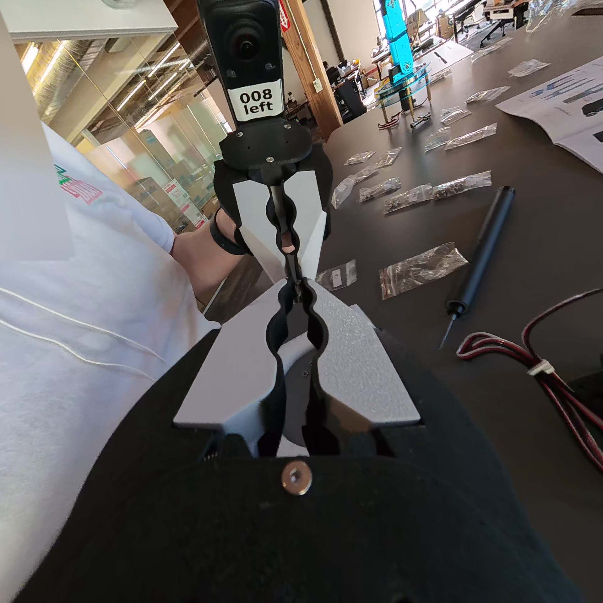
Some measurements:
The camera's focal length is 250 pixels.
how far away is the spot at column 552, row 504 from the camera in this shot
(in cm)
It's about 11.2 centimeters away.
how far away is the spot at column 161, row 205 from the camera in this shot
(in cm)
Looks like 266.5 centimeters.
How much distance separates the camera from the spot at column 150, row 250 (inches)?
Close to 11.5 inches.
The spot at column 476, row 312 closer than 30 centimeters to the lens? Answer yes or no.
Yes.
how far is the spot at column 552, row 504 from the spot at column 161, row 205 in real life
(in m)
I'd say 3.203 meters.
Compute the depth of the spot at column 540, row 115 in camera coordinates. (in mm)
About 310 millimeters from the camera.
